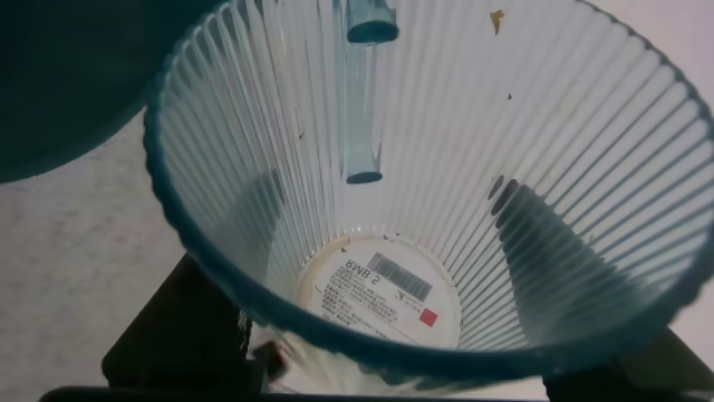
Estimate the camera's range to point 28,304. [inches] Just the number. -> 8.2
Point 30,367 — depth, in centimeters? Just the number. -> 22.4
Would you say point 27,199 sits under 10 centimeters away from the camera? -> No.
